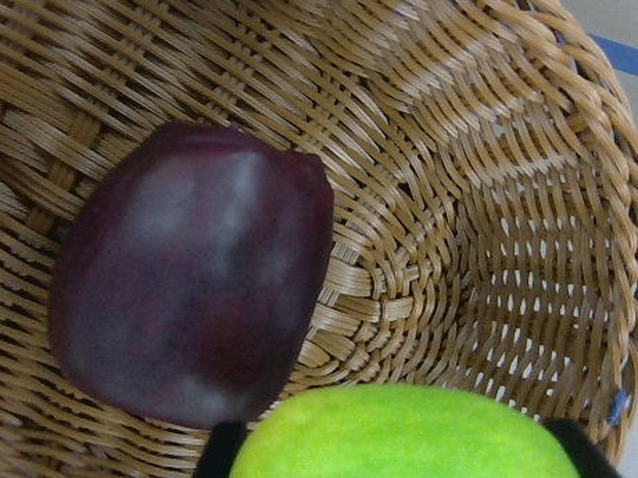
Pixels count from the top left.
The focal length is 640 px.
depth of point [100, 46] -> I'd say 0.215 m.
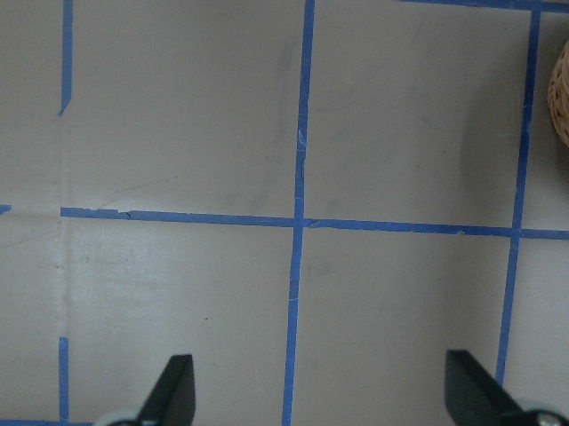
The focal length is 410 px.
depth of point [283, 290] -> I'd say 0.445 m.
